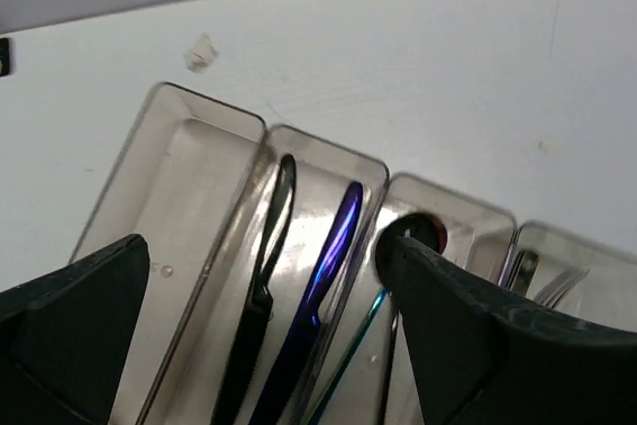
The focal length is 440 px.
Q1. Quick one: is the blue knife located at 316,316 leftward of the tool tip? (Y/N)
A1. N.

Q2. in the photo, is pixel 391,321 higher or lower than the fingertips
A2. In the photo, pixel 391,321 appears lower than the fingertips.

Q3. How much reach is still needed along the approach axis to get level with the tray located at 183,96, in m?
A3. About 0.157 metres.

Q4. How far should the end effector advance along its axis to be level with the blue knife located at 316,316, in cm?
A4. 4.6 centimetres forward.

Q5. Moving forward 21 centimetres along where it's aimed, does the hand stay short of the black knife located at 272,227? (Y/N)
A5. N.

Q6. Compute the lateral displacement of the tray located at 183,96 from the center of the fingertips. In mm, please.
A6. It's 64 millimetres to the left.

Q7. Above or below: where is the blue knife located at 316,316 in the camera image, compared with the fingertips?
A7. The blue knife located at 316,316 appears below the fingertips in the camera image.

